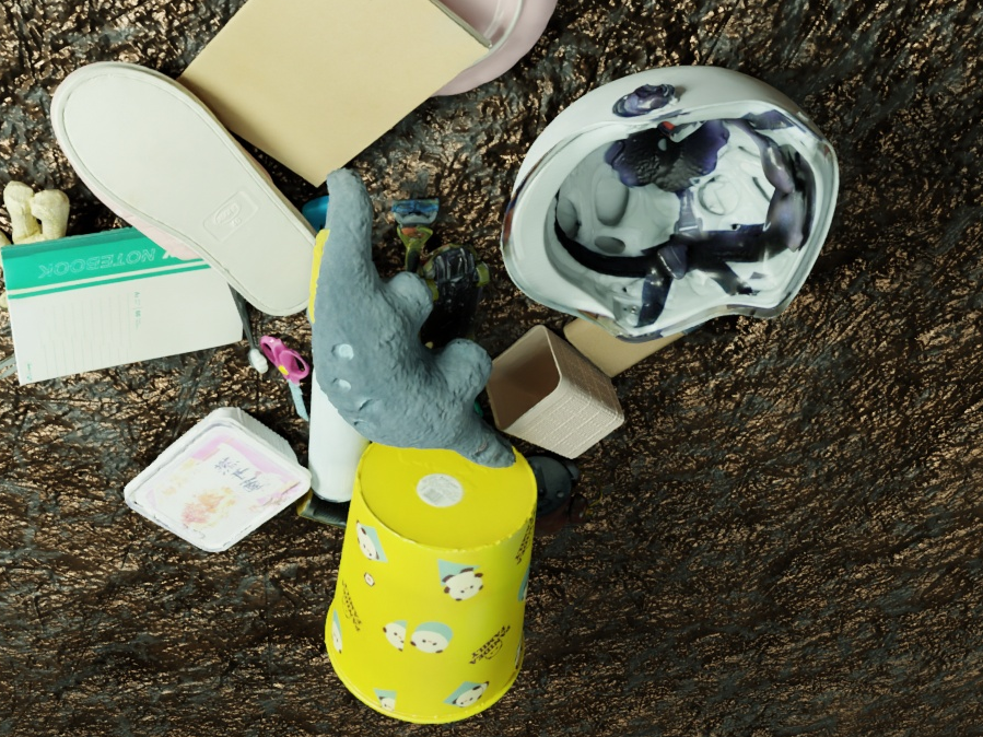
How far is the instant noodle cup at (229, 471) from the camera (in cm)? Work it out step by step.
Edges: (162, 527), (279, 434)
Actual size across the line of sight ~ 16.0 cm
Apparent size = sqrt((279 - 162)**2 + (527 - 434)**2) = 149 px
Focal length ~ 1000 px
Distance = focal length * actual size / apparent size = 1000 * 16.0 / 149 = 107.4 cm
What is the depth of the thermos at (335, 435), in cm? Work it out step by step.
Edges: (313, 369), (344, 502)
Actual size across the line of sight ~ 14.0 cm
Apparent size = sqrt((344 - 313)**2 + (502 - 369)**2) = 137 px
Distance = focal length * actual size / apparent size = 1000 * 14.0 / 137 = 102.2 cm
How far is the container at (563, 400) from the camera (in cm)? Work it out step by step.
Edges: (498, 356), (598, 442)
Actual size across the line of sight ~ 13.6 cm
Apparent size = sqrt((598 - 498)**2 + (442 - 356)**2) = 132 px
Distance = focal length * actual size / apparent size = 1000 * 13.6 / 132 = 103.0 cm
